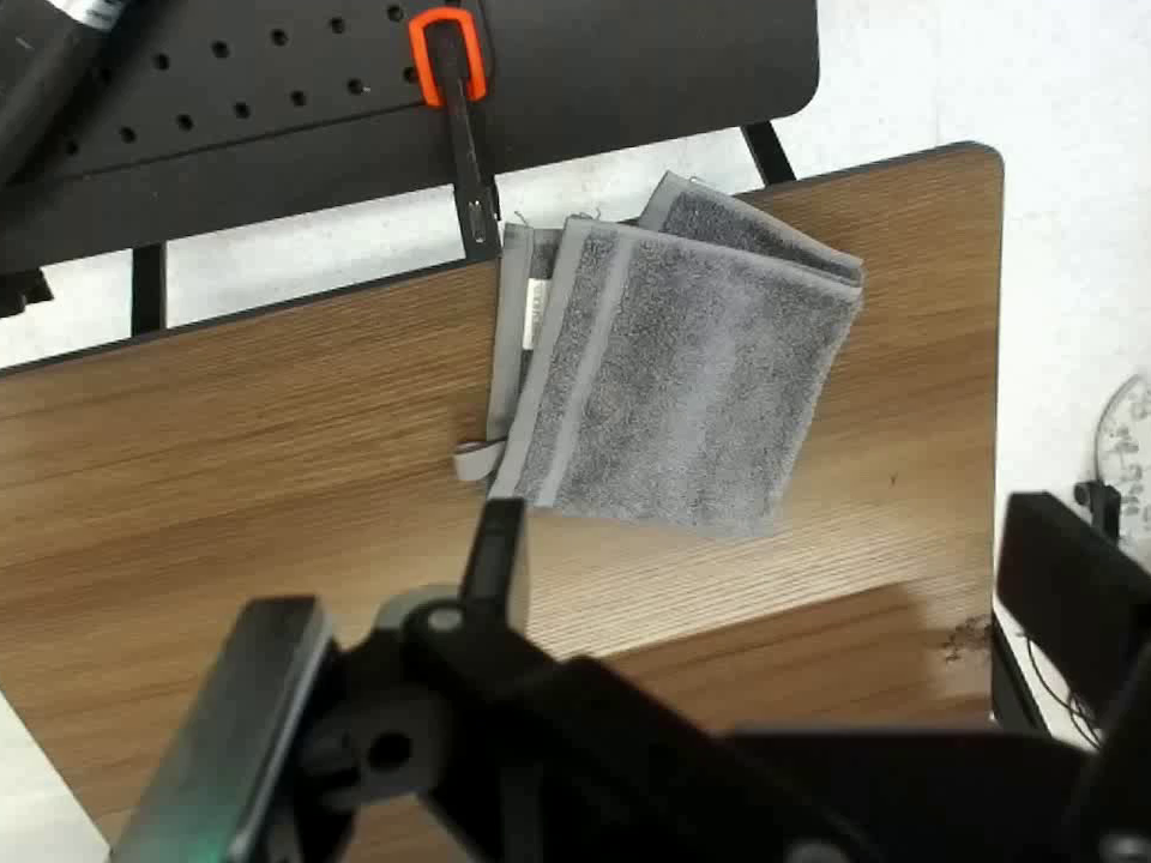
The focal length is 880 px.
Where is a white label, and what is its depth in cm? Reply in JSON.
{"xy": [537, 291], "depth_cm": 46.7}
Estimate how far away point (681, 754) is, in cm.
8.3
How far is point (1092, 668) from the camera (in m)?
0.13
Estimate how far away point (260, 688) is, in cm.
9.8
